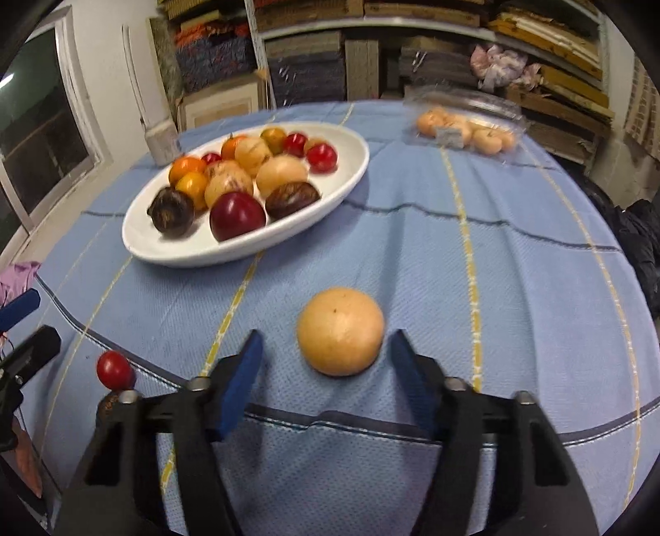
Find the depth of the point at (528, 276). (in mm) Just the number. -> 140
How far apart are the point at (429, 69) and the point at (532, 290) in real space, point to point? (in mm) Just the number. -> 1221
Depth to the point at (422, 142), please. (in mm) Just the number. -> 297
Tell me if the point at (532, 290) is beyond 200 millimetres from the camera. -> nope
